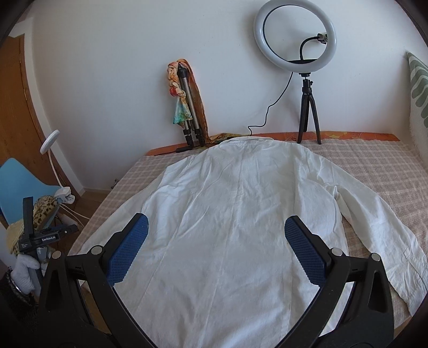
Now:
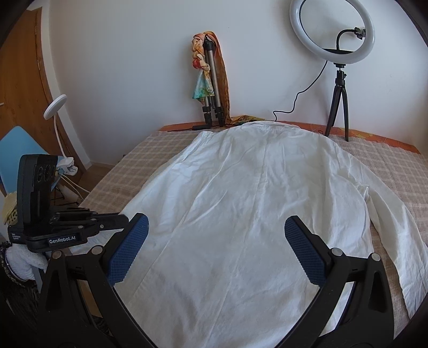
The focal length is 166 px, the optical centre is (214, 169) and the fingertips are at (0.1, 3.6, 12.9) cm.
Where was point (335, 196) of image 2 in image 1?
[304, 198]
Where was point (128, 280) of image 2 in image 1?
[135, 289]
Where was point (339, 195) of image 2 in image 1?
[308, 197]
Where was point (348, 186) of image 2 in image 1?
[316, 188]
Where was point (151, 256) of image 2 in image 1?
[152, 267]
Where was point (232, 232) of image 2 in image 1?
[215, 240]
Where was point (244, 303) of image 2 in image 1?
[230, 295]
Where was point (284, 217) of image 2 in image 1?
[259, 222]
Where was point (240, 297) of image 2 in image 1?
[227, 291]
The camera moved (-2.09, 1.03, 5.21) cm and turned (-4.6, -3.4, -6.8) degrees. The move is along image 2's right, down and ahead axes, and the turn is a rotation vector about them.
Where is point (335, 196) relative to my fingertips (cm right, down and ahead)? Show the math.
Match in image 1: (304, 198)
Lens distortion: too large to triangulate
Estimated depth: about 21.1 cm
Right of the camera: about 19.4 cm
Down from the camera: about 4.4 cm
Offset = (right, down, depth) - fingertips = (19.4, 4.4, 21.1) - (0.1, 3.6, 12.9) = (19.3, 0.8, 8.2) cm
Between the fingers? no
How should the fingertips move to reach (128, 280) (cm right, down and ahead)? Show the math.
Match in image 1: (135, 289)
Lens distortion: too large to triangulate
Estimated depth: about 18.0 cm
Right of the camera: about -12.9 cm
Down from the camera: about 16.7 cm
Offset = (right, down, depth) - fingertips = (-12.9, 16.7, 18.0) - (0.1, 3.6, 12.9) = (-13.0, 13.1, 5.1) cm
Between the fingers? no
